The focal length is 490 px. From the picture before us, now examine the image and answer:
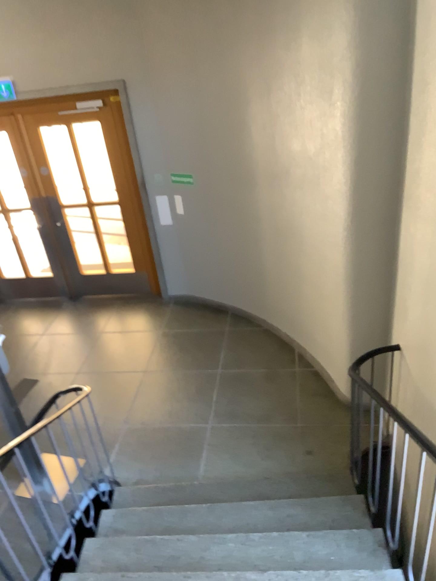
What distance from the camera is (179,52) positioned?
432 cm

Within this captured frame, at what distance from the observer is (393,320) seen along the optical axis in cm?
335

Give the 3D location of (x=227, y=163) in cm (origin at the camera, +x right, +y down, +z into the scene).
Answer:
(9, -113, 453)

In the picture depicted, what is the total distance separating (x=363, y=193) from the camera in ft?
10.1

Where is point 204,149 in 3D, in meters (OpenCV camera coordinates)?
(-0.12, -1.29, 4.68)

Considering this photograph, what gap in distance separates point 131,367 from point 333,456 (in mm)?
2138

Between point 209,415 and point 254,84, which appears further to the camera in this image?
point 209,415

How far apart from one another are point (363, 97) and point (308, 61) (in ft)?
1.91

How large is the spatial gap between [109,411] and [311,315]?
1961 mm

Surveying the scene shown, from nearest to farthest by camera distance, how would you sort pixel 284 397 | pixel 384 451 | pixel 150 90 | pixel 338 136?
pixel 384 451, pixel 338 136, pixel 284 397, pixel 150 90

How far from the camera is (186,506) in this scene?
10.1 ft

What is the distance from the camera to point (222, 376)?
4.51 m

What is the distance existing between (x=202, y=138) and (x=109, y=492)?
3.16 m

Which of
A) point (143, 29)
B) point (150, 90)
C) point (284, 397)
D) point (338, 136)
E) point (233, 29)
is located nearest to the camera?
point (338, 136)

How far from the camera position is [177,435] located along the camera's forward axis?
12.9ft

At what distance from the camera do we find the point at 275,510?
9.45 ft

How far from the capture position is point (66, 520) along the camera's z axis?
3393 mm

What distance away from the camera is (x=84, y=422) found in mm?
4082

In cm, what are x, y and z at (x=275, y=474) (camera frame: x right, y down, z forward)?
(40, 132, 338)

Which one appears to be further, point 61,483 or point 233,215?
point 233,215

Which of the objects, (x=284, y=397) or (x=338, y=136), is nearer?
(x=338, y=136)

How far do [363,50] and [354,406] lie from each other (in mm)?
2009

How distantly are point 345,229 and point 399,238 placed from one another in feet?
1.18
